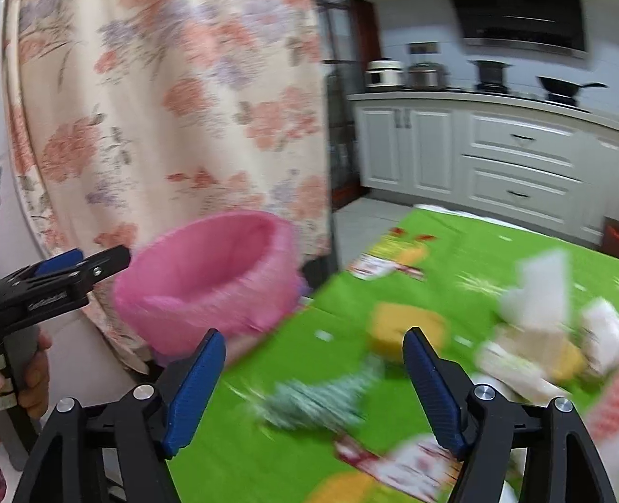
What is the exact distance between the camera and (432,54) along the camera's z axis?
1695 mm

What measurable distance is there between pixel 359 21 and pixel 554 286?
8.128ft

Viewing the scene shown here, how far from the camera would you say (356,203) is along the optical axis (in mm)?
2164

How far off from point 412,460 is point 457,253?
11.53 inches

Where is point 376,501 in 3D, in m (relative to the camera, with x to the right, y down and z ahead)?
(0.046, 0.175, 0.146)

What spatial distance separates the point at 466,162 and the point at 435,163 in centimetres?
20.9

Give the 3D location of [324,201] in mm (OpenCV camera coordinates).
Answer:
(41, -132, 770)

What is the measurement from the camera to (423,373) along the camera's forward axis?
91 millimetres

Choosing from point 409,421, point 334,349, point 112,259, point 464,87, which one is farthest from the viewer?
point 464,87

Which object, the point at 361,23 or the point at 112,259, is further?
the point at 361,23

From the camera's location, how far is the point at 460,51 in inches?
60.20

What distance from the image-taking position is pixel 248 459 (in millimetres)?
192

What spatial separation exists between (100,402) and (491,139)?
6.261 feet

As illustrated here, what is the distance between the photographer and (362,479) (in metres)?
0.165

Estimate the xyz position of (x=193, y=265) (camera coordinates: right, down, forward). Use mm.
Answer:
(-193, 23, 463)

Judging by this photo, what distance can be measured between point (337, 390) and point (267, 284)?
126 mm

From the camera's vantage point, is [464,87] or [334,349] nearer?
[334,349]

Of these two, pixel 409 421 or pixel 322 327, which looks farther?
pixel 322 327

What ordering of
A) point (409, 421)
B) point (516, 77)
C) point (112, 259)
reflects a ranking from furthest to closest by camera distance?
point (516, 77)
point (409, 421)
point (112, 259)

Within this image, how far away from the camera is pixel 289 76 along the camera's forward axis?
0.588 meters

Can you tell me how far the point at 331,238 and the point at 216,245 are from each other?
1.426 ft

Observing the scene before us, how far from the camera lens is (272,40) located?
0.524 m

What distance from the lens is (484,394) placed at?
0.221 feet
